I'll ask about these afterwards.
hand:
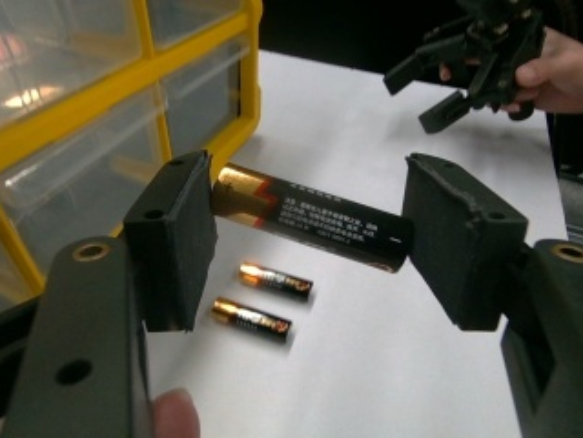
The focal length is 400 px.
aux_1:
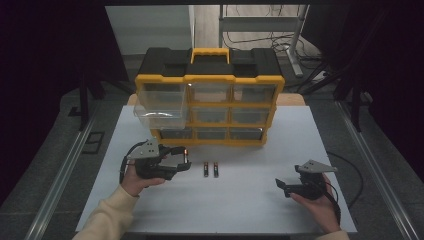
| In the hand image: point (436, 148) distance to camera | 416 mm. |
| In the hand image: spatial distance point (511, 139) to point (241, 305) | 369 mm. |
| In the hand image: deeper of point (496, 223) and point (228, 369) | Point (228, 369). |
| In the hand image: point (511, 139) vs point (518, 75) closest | Point (518, 75). |
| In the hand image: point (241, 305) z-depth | 242 mm. |
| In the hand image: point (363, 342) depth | 242 mm. |
